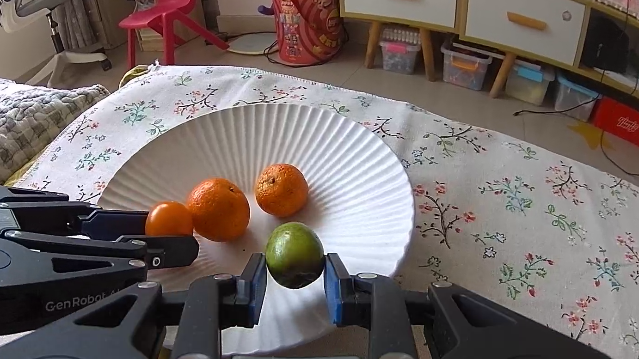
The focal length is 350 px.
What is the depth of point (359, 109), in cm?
34.3
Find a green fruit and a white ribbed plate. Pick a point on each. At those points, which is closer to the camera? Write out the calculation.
Green fruit: at (295, 256), depth ~ 13.6 cm
White ribbed plate: at (359, 209), depth ~ 21.6 cm
Compare the depths: 13.6 < 21.6
Closer: green fruit
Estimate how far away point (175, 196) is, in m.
0.248
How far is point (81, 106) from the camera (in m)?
0.415
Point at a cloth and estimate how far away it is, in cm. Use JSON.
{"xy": [547, 235], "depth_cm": 21.2}
